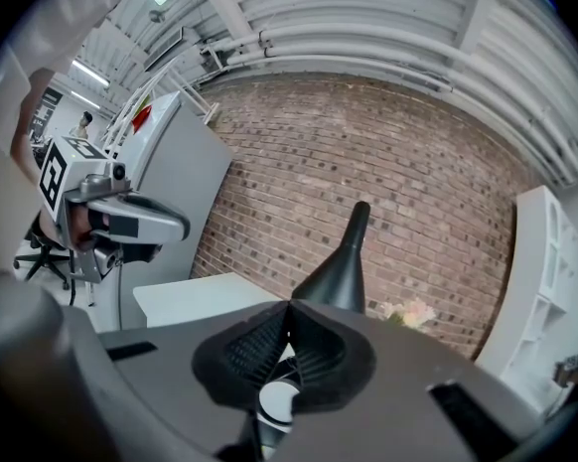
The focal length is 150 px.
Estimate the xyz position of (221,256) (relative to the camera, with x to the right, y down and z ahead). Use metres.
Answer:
(-0.447, 0.175, 0.957)

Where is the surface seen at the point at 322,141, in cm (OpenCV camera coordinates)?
(20.8, -56.1, 84.0)

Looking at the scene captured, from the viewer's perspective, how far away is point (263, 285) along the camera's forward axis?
860 mm

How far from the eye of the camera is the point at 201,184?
0.80 metres

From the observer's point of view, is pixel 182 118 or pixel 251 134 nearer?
pixel 182 118

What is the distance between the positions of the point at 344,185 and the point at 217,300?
0.84 m

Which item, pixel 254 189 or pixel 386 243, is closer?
pixel 386 243

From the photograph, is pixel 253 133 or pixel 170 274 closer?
pixel 170 274

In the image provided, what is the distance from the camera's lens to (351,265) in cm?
25.0

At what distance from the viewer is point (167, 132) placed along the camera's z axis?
490mm

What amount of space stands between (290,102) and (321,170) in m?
0.67

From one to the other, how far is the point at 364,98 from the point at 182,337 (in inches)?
54.11

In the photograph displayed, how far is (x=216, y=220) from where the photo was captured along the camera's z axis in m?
1.00

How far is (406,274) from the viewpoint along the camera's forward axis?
65.3 cm

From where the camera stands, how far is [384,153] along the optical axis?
732mm

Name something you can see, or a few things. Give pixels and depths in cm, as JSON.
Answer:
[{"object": "lamp", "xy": [342, 264], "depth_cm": 25.1}]

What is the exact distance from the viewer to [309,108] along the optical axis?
2.911 ft

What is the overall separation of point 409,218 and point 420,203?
0.12 meters
